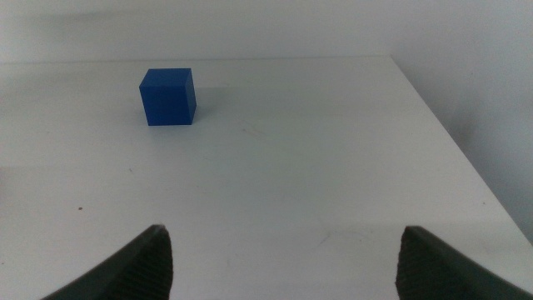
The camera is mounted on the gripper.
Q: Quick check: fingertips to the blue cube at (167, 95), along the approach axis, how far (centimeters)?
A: 32.5
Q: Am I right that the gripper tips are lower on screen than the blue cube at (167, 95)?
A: Yes
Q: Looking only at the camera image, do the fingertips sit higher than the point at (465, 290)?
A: Yes
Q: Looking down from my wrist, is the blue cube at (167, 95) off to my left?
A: Yes
